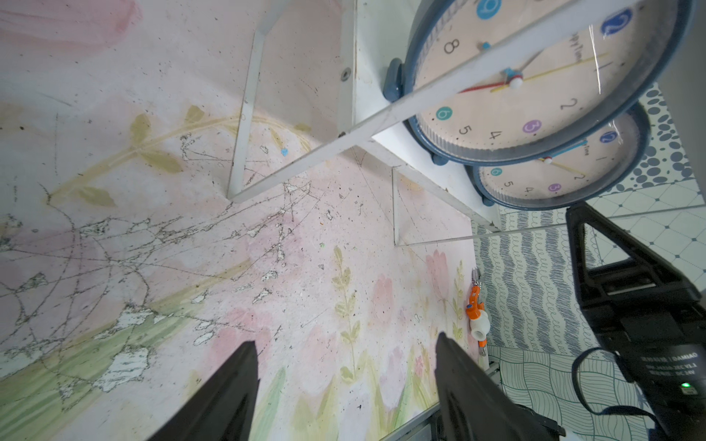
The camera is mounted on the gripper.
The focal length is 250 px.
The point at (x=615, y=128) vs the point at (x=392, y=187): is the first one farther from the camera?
No
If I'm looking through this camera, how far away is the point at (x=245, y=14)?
Approx. 290 millimetres
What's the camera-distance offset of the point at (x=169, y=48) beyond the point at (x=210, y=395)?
Approx. 155 millimetres
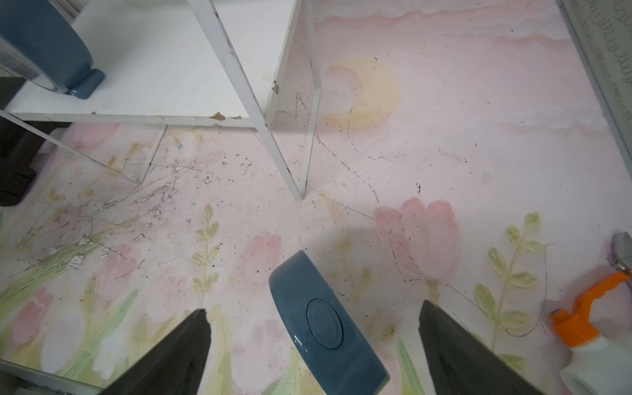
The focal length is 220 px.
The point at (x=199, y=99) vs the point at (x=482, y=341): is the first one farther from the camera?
No
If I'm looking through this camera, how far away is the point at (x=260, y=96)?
Approx. 184 millimetres
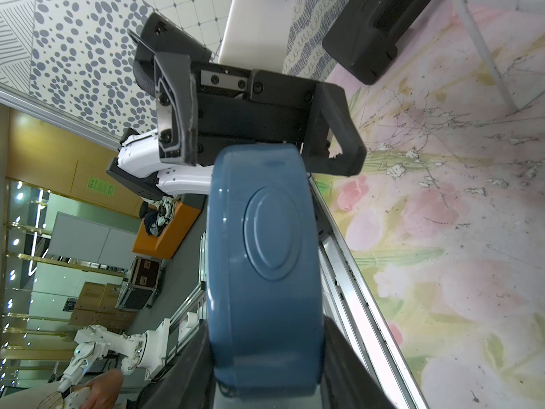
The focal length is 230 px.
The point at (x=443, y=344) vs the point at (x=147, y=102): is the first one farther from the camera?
No
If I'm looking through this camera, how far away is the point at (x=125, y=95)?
Approx. 567 millimetres
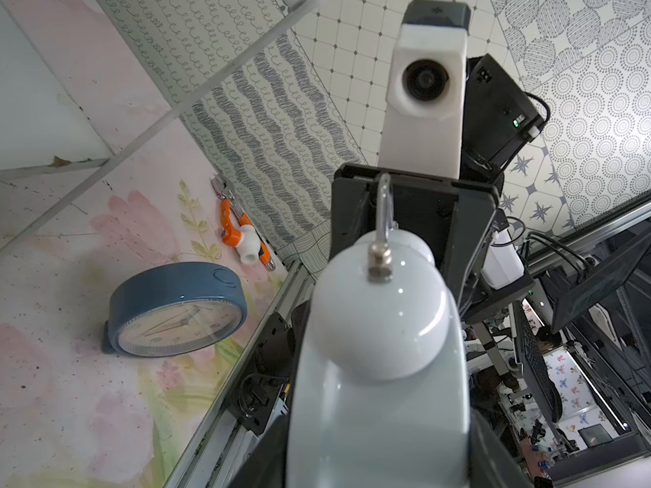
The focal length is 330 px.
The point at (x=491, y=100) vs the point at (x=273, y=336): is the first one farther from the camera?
No
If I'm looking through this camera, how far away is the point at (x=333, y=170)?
Approx. 733 millimetres
